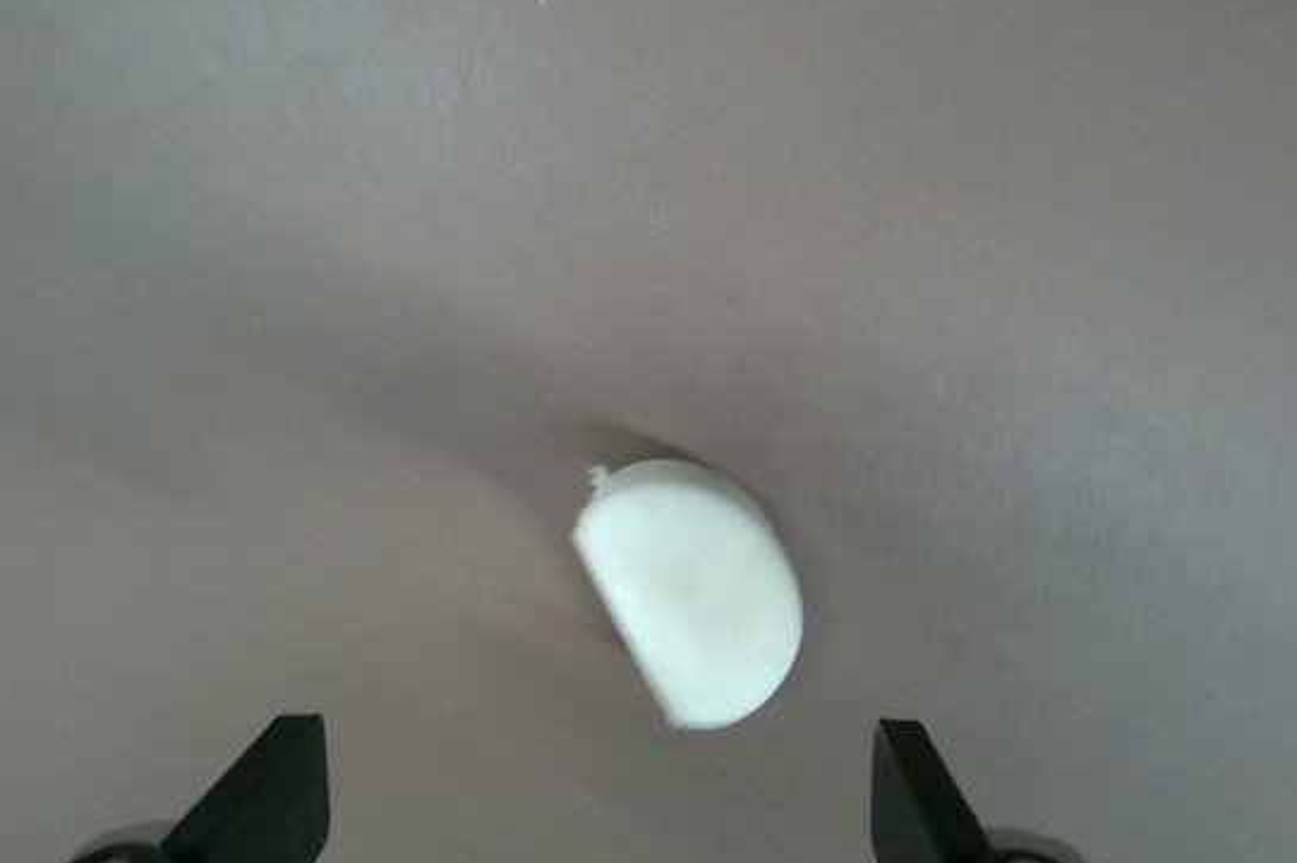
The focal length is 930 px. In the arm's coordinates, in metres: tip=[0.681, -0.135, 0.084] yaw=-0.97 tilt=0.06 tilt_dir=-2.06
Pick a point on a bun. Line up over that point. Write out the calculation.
Bun: at (691, 593)
Spot straight below the gripper: (609, 606)
Offset right in the image ≈ 0.020 m
Offset up in the image ≈ 0.013 m
Image right, in the arm's axes = (cos(yaw), sin(yaw)) = (cos(-0.97), sin(-0.97)) = (0.565, -0.825)
Image up, in the arm's axes = (-sin(yaw), cos(yaw)) = (0.825, 0.565)
Move = offset right × image right + offset up × image up = 0.020 × (0.565, -0.825) + 0.013 × (0.825, 0.565) = (0.022, -0.009) m
New position = tip + move = (0.681, -0.135) + (0.022, -0.009) = (0.703, -0.144) m
Distance to move = √(0.022² + (-0.009)²) = 0.024 m
Already lined up (within 0.02 m)? 0.024 ≥ 0.02, so no
